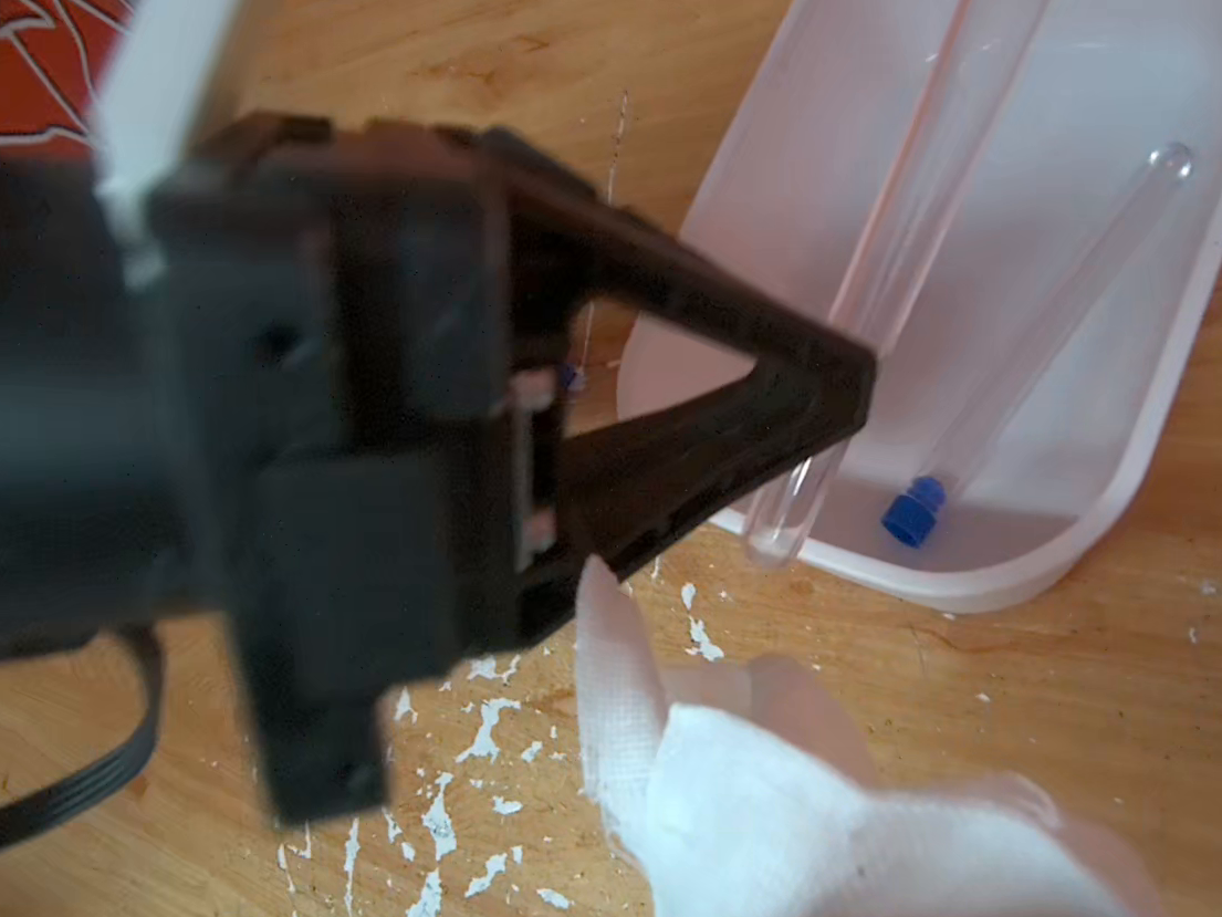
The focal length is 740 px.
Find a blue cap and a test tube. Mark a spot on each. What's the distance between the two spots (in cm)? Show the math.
Blue cap: pixel (912, 512), depth ≈ 25.6 cm
Test tube: pixel (957, 452), depth ≈ 26.4 cm
Offset in the image plane ≈ 2.7 cm
Depth offset = 26.4 - 25.6 = 0.8 cm
Distance = √(offset in the image plane² + depth offset²) = √(2.7² + 0.8²) = 2.8 cm
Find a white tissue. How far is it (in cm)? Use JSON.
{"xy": [685, 738], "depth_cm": 8.9}
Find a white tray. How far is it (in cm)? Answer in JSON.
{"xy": [1178, 14], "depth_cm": 26.6}
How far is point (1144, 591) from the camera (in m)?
0.231
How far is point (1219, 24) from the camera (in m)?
0.256
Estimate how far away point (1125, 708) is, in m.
0.223
